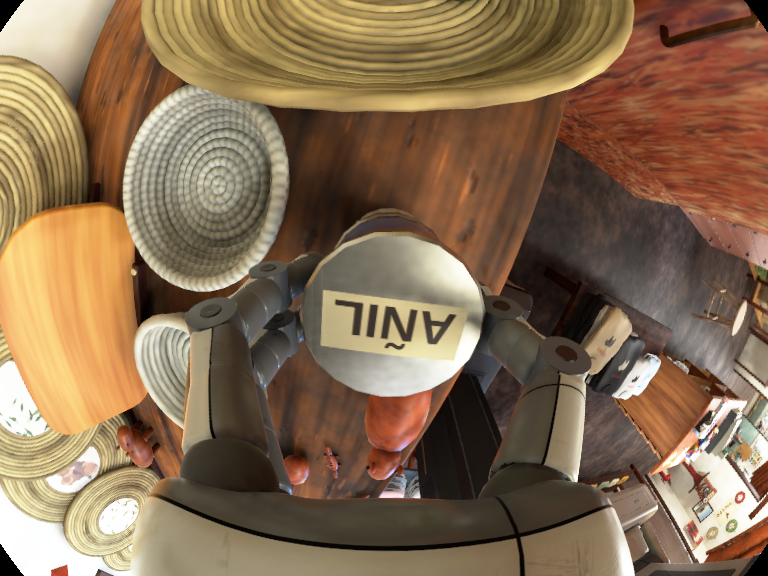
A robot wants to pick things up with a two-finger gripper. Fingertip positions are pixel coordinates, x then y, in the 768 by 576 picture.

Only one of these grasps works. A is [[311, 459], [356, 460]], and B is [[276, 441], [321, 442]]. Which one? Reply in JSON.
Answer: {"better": "A", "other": "misses"}

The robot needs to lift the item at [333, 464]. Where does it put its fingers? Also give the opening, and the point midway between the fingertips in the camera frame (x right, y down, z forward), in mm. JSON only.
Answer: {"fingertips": [[320, 460], [348, 459]], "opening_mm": 38, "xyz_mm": [-62, 215, 298]}

